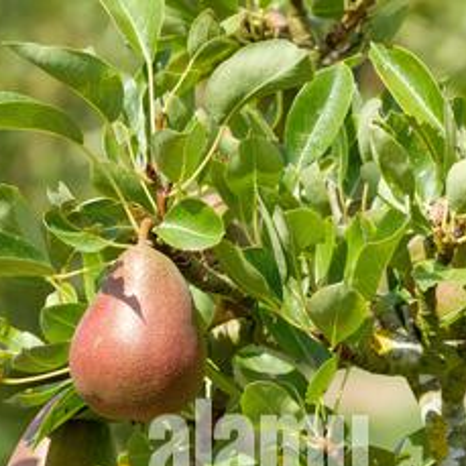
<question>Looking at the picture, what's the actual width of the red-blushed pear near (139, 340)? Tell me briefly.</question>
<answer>Something like 0.06m.</answer>
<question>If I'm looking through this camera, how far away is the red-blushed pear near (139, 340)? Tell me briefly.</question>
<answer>Around 1.21m.</answer>
